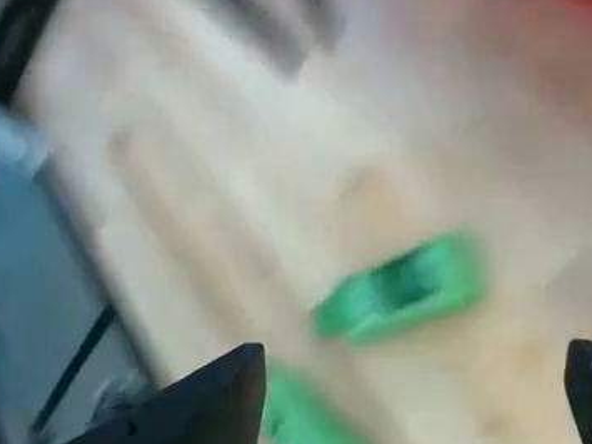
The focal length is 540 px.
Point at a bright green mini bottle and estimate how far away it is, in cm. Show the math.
Location: (429, 282)
Opposite edges: (384, 264), (411, 324)
Span in pixels = √((411 - 384)² + (324 - 264)²) = 66 px
True span ≈ 3.3 cm
Distance = focal length · true span / span in pixels = 540 · 3.3 / 66 = 27.0 cm
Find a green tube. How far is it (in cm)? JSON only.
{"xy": [306, 431], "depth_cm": 30.3}
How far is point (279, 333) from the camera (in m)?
0.350
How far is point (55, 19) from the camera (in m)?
0.535
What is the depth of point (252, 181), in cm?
37.2
